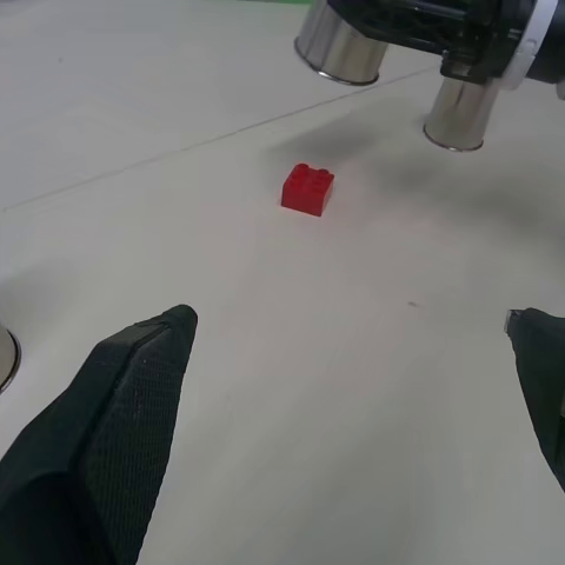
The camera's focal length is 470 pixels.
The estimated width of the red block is 3.4 cm.
